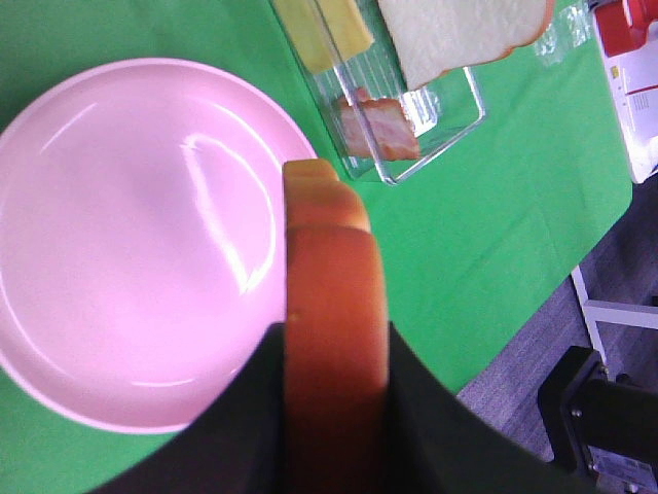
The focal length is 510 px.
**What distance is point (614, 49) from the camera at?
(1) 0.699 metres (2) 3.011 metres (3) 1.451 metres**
(3)

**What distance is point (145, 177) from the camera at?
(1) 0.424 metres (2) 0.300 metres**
(2)

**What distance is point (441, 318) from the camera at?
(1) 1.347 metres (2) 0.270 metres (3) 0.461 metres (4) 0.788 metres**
(3)

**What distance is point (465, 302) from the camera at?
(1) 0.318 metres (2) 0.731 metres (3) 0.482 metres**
(3)

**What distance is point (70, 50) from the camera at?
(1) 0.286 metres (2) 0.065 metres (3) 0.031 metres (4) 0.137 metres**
(1)

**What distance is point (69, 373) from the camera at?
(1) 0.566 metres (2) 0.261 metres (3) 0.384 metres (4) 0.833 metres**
(2)

